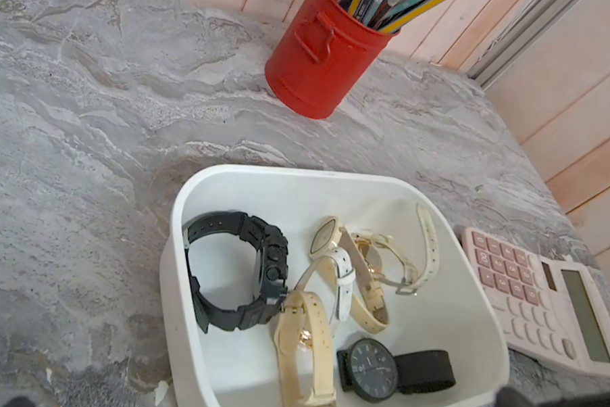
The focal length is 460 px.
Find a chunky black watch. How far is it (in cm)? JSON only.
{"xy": [260, 234], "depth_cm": 31.6}
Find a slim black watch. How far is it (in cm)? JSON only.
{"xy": [373, 372], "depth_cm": 31.8}
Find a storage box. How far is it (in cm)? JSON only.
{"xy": [224, 363], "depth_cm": 28.5}
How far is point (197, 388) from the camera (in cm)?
21.1
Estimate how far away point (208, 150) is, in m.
0.384
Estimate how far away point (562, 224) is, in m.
0.612
